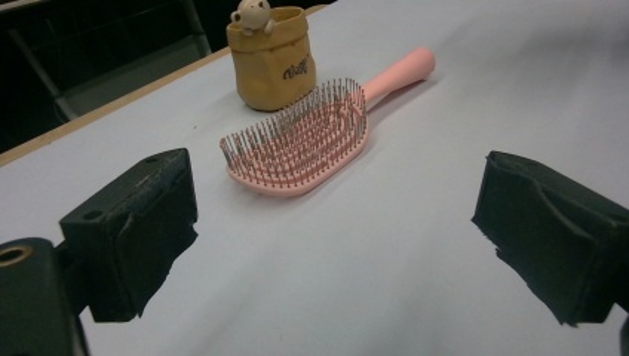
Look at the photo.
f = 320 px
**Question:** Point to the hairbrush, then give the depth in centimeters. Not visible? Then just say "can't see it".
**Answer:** 304,140, 24.3 centimetres

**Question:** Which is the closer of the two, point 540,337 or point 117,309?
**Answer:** Point 117,309.

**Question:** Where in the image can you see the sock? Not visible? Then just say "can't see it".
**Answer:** can't see it

